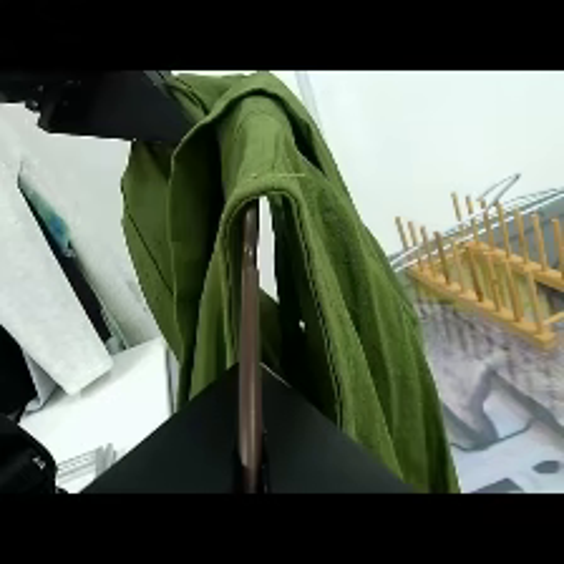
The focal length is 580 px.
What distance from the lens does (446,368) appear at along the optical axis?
723 millimetres

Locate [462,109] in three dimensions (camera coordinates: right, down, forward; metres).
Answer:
(0.372, -0.348, 0.993)

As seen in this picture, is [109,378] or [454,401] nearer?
[454,401]

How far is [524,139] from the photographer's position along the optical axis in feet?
3.339

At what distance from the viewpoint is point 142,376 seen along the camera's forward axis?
1031 mm

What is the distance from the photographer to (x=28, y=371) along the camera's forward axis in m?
1.116

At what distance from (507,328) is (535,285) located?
4.05 inches

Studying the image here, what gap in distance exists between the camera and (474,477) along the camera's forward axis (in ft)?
1.811

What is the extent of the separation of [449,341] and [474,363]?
0.071 m

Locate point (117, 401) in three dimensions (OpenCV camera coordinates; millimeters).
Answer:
(-215, 151, 971)

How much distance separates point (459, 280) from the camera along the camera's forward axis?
35.35 inches

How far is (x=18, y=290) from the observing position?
1026 millimetres

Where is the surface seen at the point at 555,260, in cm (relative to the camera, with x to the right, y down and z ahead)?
(46.4, -7.7, 86.7)

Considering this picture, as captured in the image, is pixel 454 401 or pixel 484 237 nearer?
pixel 454 401

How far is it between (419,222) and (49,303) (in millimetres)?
683

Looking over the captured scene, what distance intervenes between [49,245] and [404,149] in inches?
25.82

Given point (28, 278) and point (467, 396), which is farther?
point (28, 278)

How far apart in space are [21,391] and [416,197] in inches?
32.73

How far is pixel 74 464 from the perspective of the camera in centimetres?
82.8

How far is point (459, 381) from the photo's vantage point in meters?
0.692

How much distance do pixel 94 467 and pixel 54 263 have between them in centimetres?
40.6
